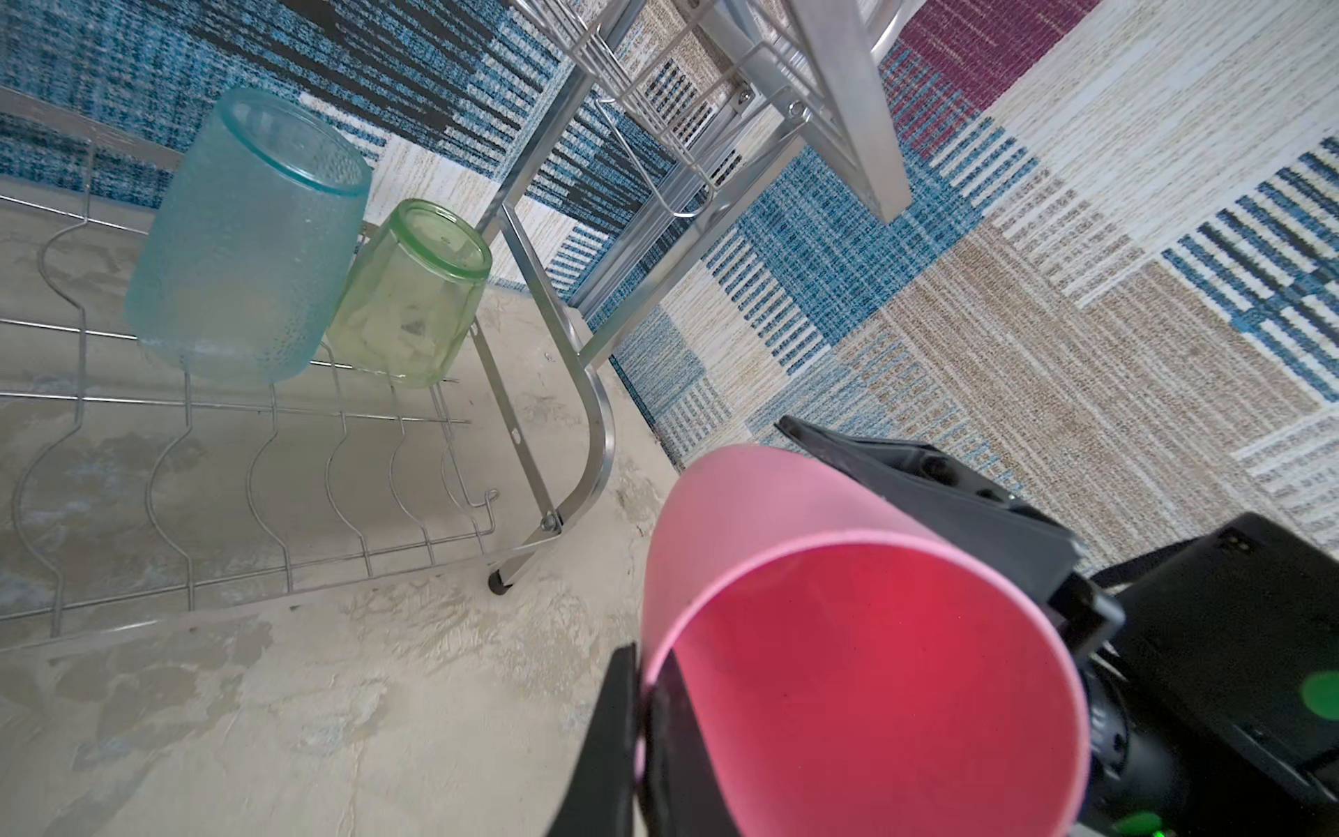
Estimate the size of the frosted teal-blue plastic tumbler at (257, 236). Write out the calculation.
Real size ~ 13.1 cm
Opposite edges: (196, 374), (312, 114)
Apparent size = sqrt((312 - 196)**2 + (374 - 114)**2) = 285 px
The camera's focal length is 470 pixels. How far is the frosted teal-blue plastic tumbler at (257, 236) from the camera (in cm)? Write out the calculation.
Depth = focal length * real size / apparent size = 470 * 13.1 / 285 = 21.6 cm
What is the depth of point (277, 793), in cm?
20.5
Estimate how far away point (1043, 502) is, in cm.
46.8
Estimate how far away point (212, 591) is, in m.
0.23
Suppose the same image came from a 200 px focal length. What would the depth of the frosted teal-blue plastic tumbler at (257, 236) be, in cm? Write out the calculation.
Depth = focal length * real size / apparent size = 200 * 13.1 / 285 = 9.2 cm
